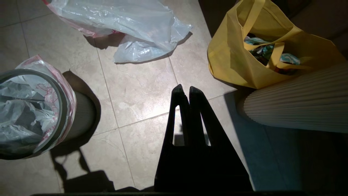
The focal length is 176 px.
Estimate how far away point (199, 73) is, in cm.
77.9
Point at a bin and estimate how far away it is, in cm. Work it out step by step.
Position in the image: (62, 103)
Edges: (17, 67), (54, 146)
Size in the image = √((54 - 17)² + (146 - 67)²) = 87 px
Real size ≈ 24.9 cm
Depth = focal length · real size / size in the image = 176 · 24.9 / 87 = 50.4 cm
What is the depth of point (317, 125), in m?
0.359
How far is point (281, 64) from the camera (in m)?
0.551
